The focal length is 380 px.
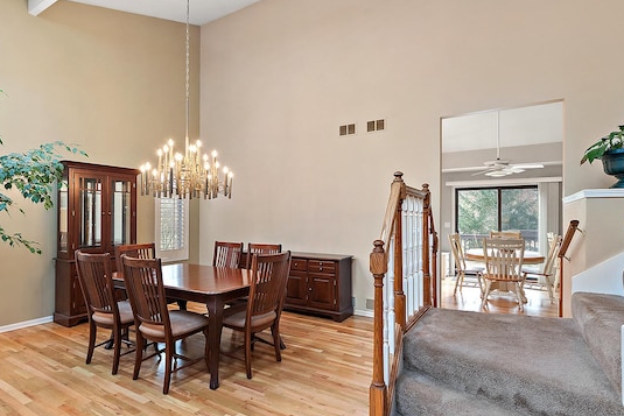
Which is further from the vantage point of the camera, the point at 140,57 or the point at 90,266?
the point at 140,57

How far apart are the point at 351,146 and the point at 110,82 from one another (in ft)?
11.5

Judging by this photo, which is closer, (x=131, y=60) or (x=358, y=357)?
(x=358, y=357)

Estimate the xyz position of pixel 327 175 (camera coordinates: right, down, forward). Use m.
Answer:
(0.20, -0.45, 5.29)

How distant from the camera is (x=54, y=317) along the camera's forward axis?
15.4ft

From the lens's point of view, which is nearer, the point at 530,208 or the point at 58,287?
the point at 58,287

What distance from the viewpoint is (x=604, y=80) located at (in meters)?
3.69

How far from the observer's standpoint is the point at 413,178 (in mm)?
4658

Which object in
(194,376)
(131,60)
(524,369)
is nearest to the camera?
(524,369)

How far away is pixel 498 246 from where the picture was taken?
539 cm

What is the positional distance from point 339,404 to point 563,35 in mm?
4015

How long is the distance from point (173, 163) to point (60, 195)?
223 centimetres

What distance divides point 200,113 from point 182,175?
3.47m

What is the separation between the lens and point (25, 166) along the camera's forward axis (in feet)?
9.30

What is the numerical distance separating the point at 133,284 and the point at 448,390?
2.32 metres

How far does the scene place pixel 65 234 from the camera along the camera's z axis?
4.59 m

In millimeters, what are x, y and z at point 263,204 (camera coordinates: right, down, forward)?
(-760, -53, 5887)

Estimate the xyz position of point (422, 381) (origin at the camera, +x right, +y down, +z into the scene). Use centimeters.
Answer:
(61, 95, 212)

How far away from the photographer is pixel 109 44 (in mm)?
5283

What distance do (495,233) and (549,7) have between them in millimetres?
4269

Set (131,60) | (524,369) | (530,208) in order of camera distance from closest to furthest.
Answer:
(524,369) < (131,60) < (530,208)

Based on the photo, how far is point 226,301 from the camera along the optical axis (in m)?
3.09

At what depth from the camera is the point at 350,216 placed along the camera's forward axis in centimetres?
511
